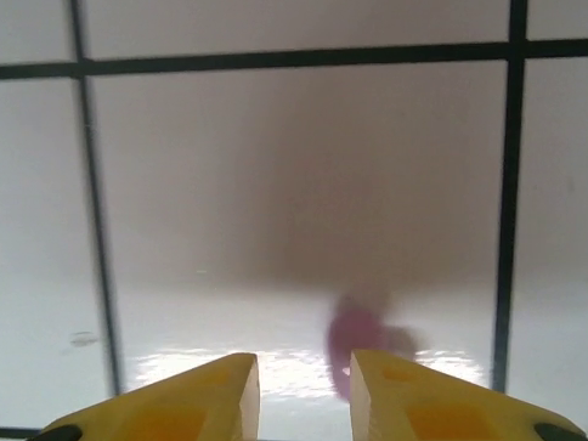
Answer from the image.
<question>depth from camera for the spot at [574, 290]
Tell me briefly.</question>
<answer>The depth is 11.2cm.</answer>
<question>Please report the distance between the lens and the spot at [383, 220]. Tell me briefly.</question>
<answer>That's 11.3cm.</answer>
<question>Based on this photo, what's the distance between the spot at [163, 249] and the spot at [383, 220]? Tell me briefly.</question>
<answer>Around 5.5cm.</answer>
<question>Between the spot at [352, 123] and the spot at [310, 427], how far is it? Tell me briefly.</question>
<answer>It's about 7.9cm.</answer>
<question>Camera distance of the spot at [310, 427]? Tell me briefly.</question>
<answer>Estimated at 12.8cm.</answer>
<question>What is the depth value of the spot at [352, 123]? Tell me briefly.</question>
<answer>Around 10.9cm.</answer>
